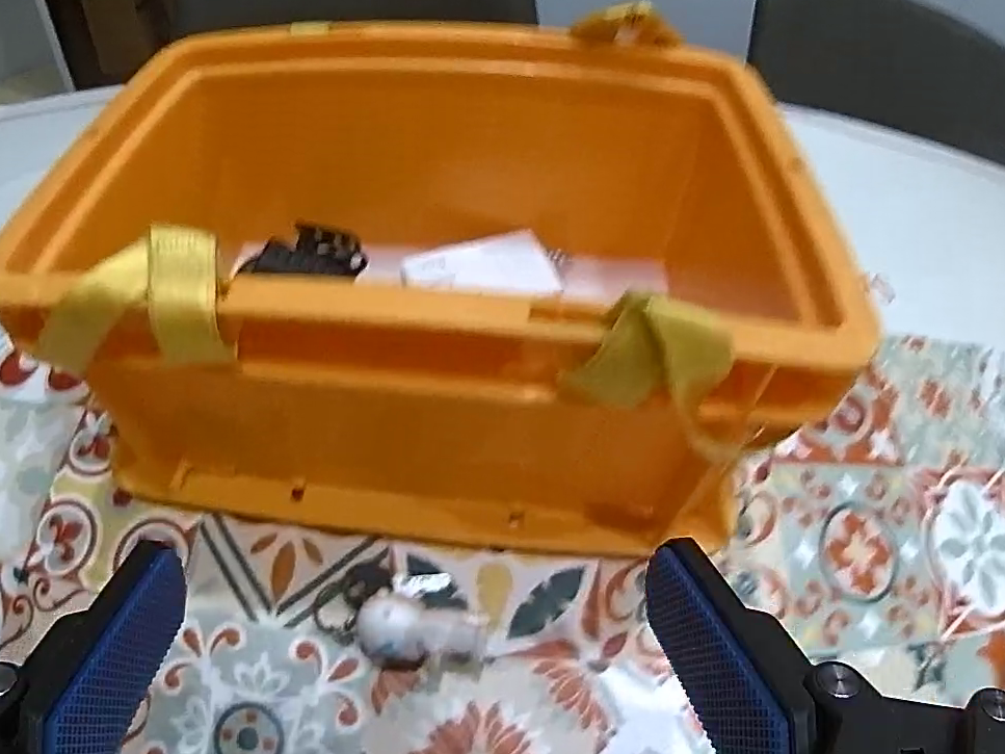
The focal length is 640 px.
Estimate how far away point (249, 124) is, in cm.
31.3
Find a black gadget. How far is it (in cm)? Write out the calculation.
Pixel: (317, 257)
Opposite edges: (262, 249), (364, 253)
Span in the image = √((364 − 262)² + (253 − 249)²) = 102 px
True span ≈ 5.0 cm
Distance from the camera = focal length × true span / span in the image = 640 × 5.0 / 102 = 31.4 cm
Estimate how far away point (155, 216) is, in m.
0.28
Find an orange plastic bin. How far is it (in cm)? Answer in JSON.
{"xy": [437, 429], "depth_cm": 21.3}
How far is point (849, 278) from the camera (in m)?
0.16
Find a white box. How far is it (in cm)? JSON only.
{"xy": [483, 273], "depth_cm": 32.8}
